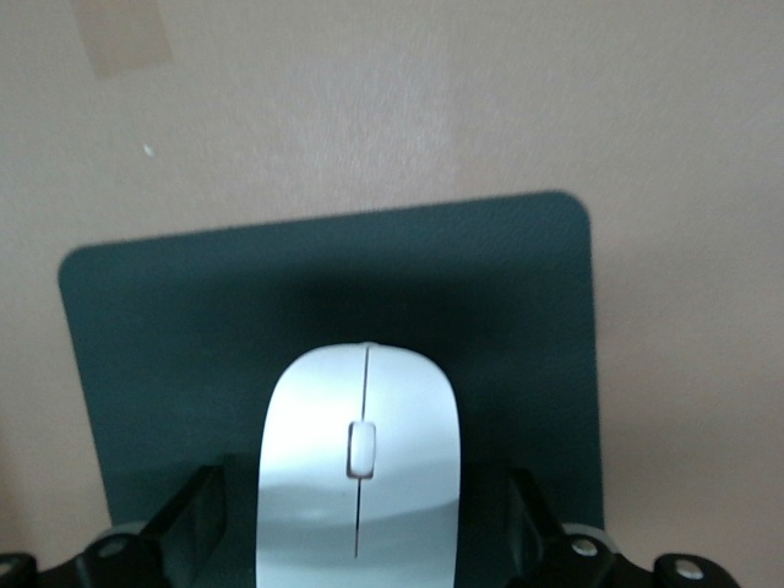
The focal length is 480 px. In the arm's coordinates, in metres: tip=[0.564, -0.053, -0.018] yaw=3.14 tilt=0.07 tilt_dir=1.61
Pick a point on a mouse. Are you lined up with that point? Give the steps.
Mouse: at (358, 505)
Where the gripper would land: (366, 478)
Gap right in the picture ≈ 0.000 m
Gap up in the picture ≈ 0.009 m, ignoring height (the point only appears below the landing spot because of the viewpoint)
Picture right, in the arm's axes = (cos(yaw), sin(yaw)) = (cos(3.14), sin(3.14)) = (-1.000, 0.002)
Picture up, in the arm's axes = (-sin(yaw), cos(yaw)) = (-0.002, -1.000)
Move = gap right × picture right + gap up × picture up = 0.000 × (-1.000, 0.002) + 0.009 × (-0.002, -1.000) = (0.000, -0.009) m
New position = tip + move = (0.564, -0.053) + (0.000, -0.009) = (0.564, -0.062) m
Distance to move = √(0.000² + (-0.009)²) = 0.009 m
Lined up (within 0.02 m)? 0.009 < 0.02, so yes
